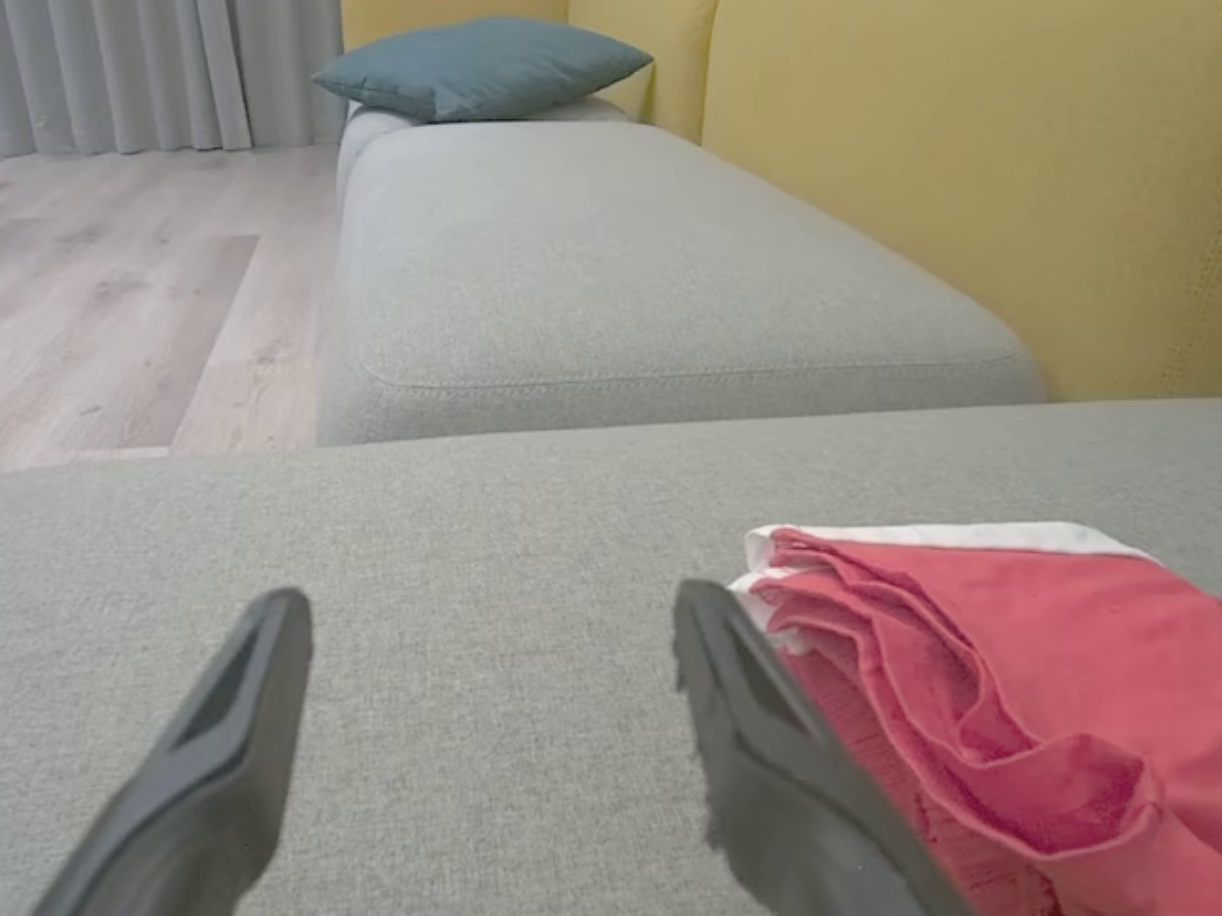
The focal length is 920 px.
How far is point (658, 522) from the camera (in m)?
0.396
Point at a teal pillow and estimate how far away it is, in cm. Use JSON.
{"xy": [499, 65], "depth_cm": 162.5}
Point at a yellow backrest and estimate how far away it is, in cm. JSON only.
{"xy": [1196, 89], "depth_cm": 60.4}
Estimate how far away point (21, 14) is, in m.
3.241
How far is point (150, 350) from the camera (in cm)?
164.9
